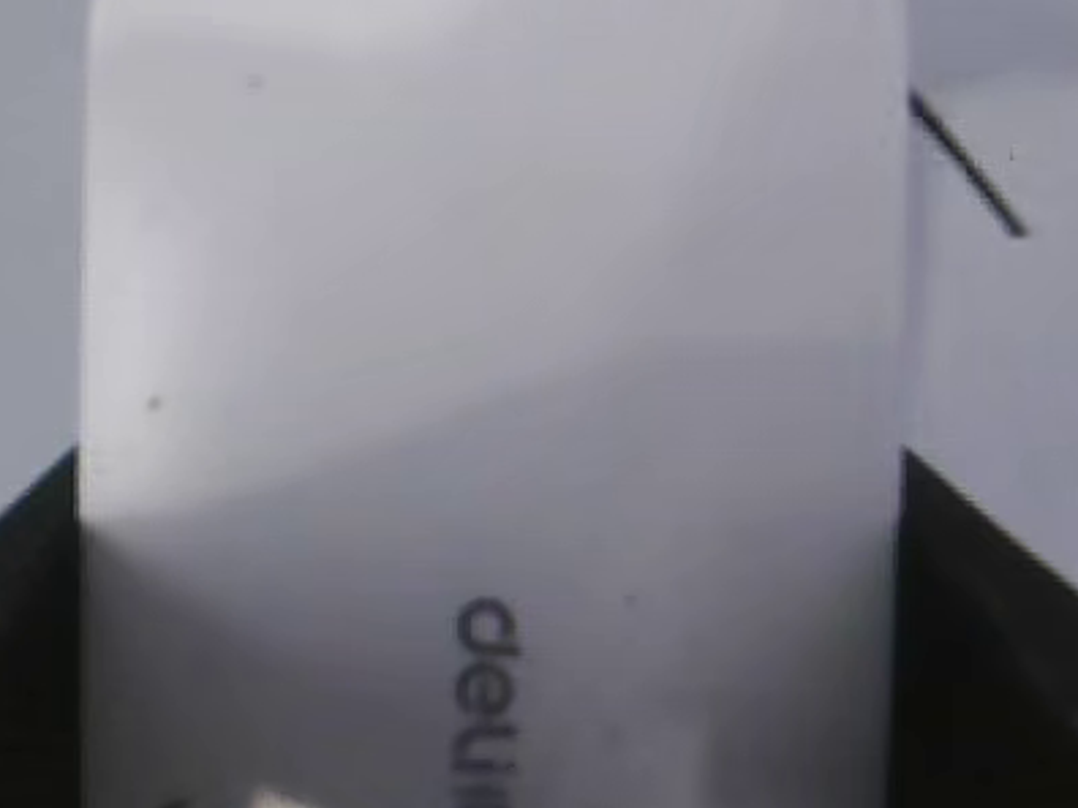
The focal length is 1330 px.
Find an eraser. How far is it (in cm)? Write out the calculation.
Pixel: (488, 240)
Endpoints: (83, 391), (896, 391)
Size in pixels = 896 − 83 = 813 px
Real size ≈ 5.9 cm
Depth = focal length × real size ÷ size in pixels = 1330 × 5.9 ÷ 813 = 9.7 cm
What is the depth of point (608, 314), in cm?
9.6
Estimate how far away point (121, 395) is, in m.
0.097
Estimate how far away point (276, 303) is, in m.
0.096
